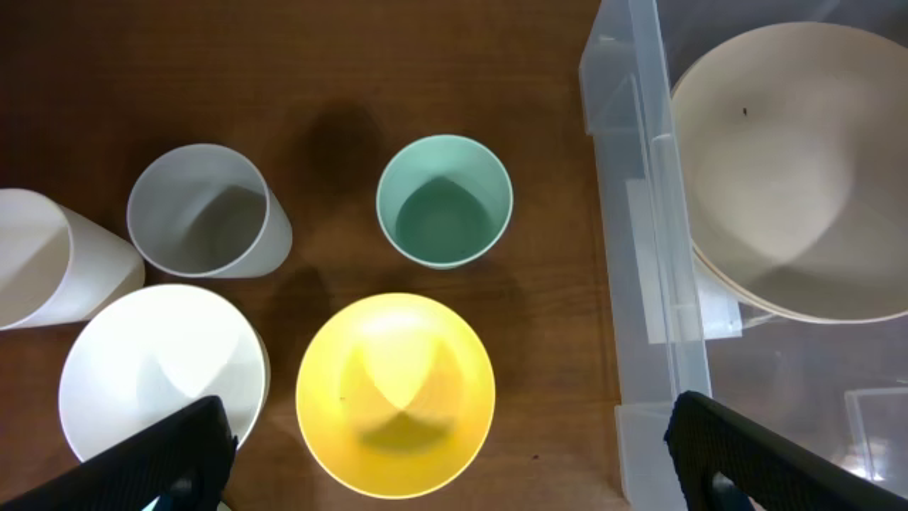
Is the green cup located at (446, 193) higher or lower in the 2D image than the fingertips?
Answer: Higher.
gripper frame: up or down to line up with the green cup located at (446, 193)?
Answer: Down.
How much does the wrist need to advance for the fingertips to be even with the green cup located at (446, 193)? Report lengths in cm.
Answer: ~25.2 cm.
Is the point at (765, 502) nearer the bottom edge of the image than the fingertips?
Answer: Yes.
